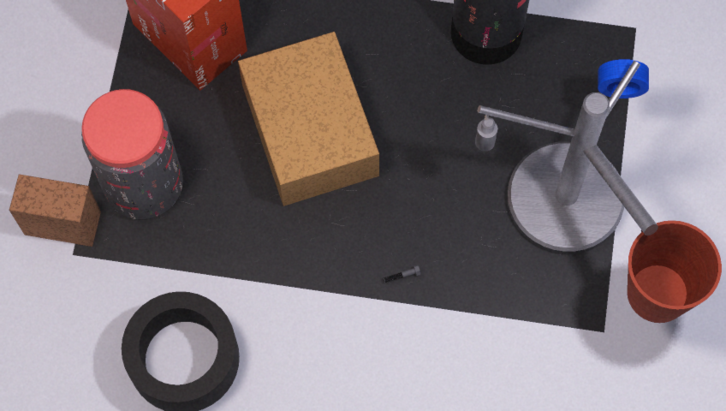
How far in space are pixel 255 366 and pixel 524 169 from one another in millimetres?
338

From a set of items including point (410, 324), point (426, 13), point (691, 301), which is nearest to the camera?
point (691, 301)

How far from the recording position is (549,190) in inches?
64.19

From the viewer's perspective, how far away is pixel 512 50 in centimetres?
168.6

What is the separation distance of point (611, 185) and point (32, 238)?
1.940ft

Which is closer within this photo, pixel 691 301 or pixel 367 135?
pixel 691 301

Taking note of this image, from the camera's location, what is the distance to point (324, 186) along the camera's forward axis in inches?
63.99

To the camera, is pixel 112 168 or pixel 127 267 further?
pixel 127 267

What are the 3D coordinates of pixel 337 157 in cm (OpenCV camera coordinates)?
(-2.5, -4.8, 159.1)

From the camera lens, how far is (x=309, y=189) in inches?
63.81

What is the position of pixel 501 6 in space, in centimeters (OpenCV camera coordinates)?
(13.5, -19.5, 156.9)

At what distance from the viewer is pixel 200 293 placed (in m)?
1.61

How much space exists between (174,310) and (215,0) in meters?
0.30

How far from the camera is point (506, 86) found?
1686mm

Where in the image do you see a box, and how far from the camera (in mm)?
[309,118], 1606 mm

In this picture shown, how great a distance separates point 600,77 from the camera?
1.54m

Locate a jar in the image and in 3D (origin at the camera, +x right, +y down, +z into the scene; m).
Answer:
[132,153], at (-0.215, -0.048, 1.495)

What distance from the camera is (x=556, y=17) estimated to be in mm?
1713

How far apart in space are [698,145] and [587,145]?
23.7cm
